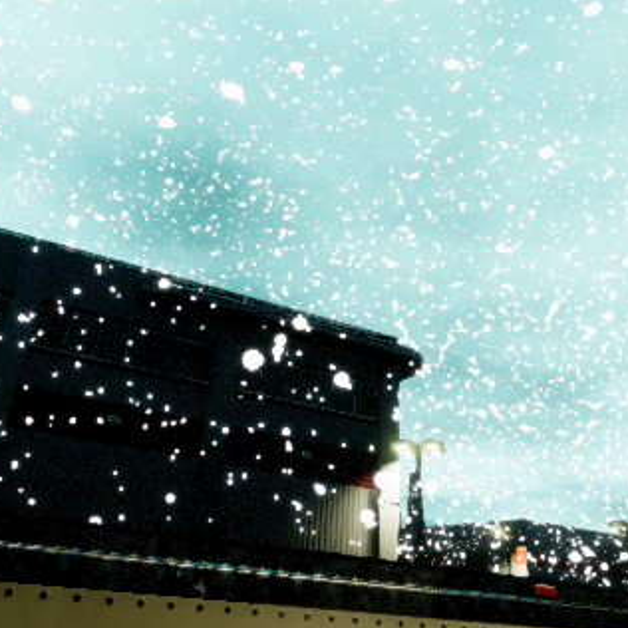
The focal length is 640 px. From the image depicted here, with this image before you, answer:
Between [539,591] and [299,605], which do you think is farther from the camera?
[539,591]

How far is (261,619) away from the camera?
270 centimetres

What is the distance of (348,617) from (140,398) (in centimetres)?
2231

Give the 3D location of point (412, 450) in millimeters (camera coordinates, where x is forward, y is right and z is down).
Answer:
(28750, 4242, 5953)

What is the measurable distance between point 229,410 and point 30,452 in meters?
7.38

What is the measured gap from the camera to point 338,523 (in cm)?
2645

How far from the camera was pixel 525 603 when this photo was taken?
3356mm

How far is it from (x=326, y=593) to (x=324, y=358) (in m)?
25.8

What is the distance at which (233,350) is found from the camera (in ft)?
86.4

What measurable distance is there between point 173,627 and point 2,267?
23488mm

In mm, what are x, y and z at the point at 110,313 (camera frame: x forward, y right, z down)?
(24503, -7997, -48)

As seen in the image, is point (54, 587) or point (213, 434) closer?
point (54, 587)

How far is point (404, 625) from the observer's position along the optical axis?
9.86ft

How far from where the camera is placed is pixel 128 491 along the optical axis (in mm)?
22843

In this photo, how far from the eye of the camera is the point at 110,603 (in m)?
2.44

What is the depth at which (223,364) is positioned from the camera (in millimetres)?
25937

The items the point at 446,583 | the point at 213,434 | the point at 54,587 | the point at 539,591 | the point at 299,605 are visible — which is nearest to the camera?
the point at 54,587

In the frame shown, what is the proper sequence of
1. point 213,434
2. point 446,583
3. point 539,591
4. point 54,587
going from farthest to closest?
point 213,434, point 539,591, point 446,583, point 54,587

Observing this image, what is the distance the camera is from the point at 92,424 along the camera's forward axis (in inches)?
903

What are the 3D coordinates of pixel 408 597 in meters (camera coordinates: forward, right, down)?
(3.05, 0.42, 1.30)

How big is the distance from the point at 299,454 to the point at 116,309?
9447mm

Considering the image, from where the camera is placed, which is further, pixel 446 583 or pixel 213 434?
pixel 213 434

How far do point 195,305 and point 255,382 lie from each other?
426 centimetres
